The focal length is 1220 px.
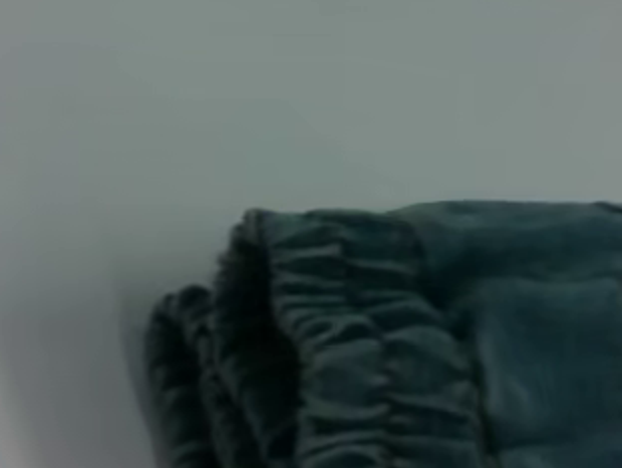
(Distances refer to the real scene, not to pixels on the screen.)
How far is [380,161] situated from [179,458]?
12.5 centimetres

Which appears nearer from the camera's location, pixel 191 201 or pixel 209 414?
pixel 209 414

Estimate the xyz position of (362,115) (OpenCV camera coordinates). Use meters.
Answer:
(0.015, -0.035, 0.358)

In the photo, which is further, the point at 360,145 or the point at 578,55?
the point at 578,55

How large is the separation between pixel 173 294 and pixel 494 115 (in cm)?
14.7

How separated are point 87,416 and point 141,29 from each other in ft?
0.448

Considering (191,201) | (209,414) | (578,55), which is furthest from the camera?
(578,55)

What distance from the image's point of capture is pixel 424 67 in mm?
388

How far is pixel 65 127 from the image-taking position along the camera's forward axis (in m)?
0.307

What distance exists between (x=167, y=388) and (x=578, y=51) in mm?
232

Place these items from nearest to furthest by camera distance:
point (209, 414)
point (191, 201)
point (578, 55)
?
1. point (209, 414)
2. point (191, 201)
3. point (578, 55)

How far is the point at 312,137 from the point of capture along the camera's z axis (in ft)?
1.124

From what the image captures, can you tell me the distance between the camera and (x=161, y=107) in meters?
0.327

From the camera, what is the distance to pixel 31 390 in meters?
0.250

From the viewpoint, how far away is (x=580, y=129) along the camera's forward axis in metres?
0.398

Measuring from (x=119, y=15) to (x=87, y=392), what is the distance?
0.441ft

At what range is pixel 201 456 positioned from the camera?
0.824 feet

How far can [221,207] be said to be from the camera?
0.309 m

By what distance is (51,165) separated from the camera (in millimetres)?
296

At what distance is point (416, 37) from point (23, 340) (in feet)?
0.628

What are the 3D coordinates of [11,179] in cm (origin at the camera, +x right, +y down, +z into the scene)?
(-7.2, -1.3, 28.7)

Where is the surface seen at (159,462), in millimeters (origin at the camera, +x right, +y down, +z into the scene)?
(-31, 47, 251)
